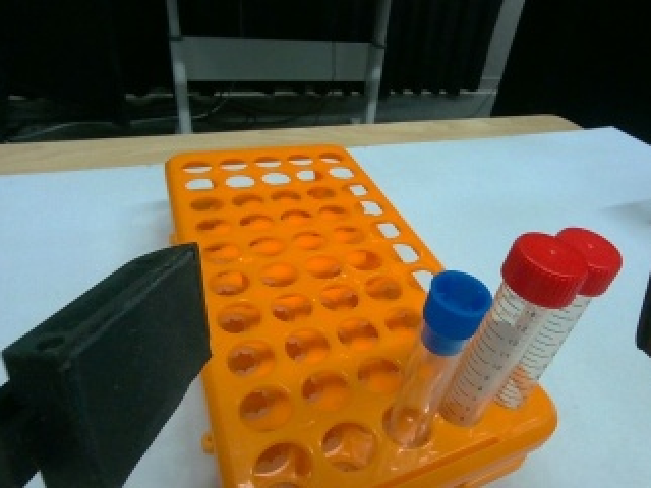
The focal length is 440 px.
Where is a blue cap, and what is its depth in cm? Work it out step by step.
Location: (460, 295)
Opposite edges: (443, 354), (466, 276)
Size in the image = √((466 - 443)² + (354 - 276)²) = 81 px
Real size ≈ 2.2 cm
Depth = focal length × real size / size in the image = 440 × 2.2 / 81 = 12.0 cm
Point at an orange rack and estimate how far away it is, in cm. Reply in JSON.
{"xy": [318, 265], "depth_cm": 22.5}
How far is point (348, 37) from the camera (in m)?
2.017
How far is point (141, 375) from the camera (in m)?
0.068
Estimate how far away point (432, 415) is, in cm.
14.6
